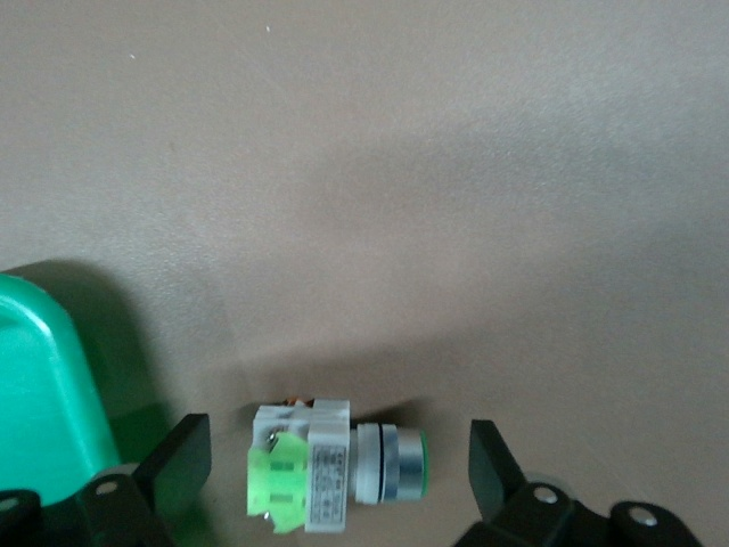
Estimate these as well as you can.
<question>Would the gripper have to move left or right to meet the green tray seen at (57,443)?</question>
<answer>Left.</answer>
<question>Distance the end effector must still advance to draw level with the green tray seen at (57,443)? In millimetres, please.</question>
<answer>6mm.</answer>
